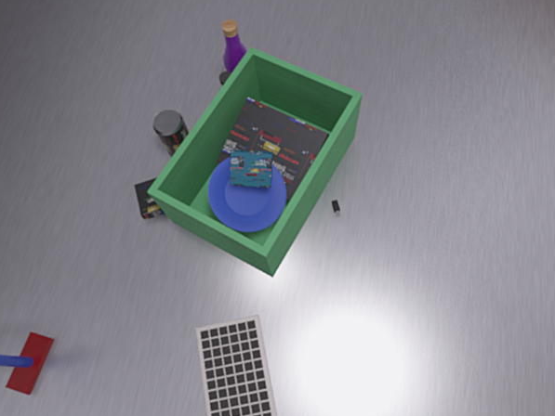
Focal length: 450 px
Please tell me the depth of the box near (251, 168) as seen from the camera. 34.8 inches
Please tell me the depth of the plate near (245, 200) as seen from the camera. 36.3 inches
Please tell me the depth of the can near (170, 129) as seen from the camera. 37.0 inches
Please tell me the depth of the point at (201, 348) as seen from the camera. 34.5 inches
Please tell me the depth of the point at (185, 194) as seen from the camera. 37.6 inches
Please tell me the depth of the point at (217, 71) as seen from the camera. 44.8 inches
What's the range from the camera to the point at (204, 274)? 37.2 inches
